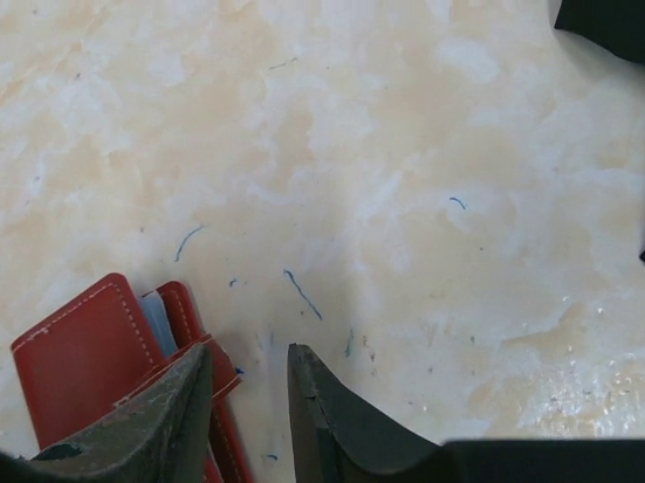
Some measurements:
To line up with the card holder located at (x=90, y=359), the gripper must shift left.
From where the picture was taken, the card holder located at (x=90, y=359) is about 0.189m away.
